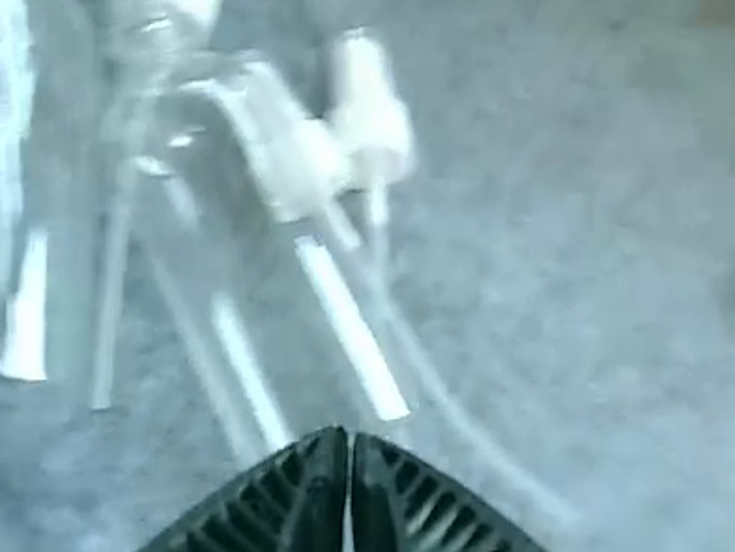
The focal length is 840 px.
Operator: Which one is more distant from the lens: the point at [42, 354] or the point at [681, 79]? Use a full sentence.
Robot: When the point at [42, 354] and the point at [681, 79] are compared by camera distance, the farther is the point at [681, 79].
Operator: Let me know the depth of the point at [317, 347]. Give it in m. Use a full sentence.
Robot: Along the camera's viewing axis, the point at [317, 347] is 0.217 metres out.
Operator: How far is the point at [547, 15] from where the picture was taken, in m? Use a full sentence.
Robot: The point at [547, 15] lies at roughly 0.308 metres from the camera.
